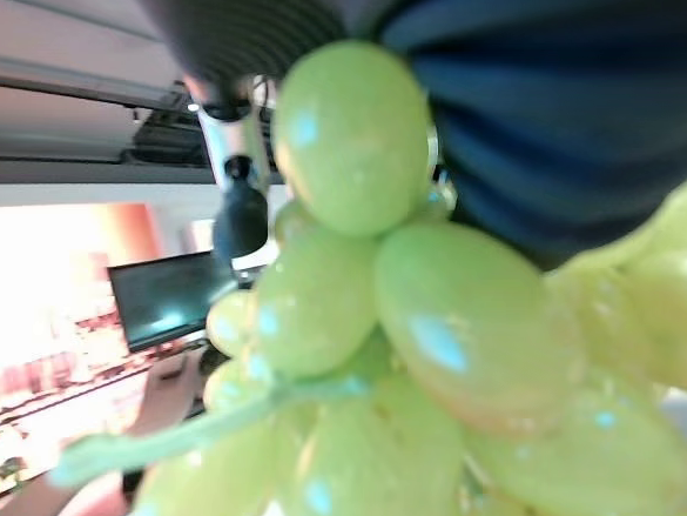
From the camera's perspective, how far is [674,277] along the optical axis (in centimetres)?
6.9

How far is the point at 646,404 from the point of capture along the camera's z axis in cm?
5.5

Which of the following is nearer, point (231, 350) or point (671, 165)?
point (671, 165)

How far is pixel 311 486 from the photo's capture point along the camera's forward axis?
53 mm

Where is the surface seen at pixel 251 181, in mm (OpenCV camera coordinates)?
(-22, -19, 90)

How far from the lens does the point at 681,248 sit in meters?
0.074

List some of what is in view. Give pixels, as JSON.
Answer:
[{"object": "grapes", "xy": [428, 319]}]

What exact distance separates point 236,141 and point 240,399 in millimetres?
60

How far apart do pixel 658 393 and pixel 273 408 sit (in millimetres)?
70

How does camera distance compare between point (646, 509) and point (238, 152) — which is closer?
point (646, 509)

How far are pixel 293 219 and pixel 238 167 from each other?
3.4 cm

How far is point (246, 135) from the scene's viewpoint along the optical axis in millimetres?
89

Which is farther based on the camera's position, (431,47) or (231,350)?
(231,350)

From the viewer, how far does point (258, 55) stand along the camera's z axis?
0.205 ft

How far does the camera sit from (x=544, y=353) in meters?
0.047

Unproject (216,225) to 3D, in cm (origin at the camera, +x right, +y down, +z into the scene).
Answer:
(-2.9, -0.8, 8.4)

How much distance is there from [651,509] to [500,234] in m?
0.045

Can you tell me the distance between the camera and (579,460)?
0.051m
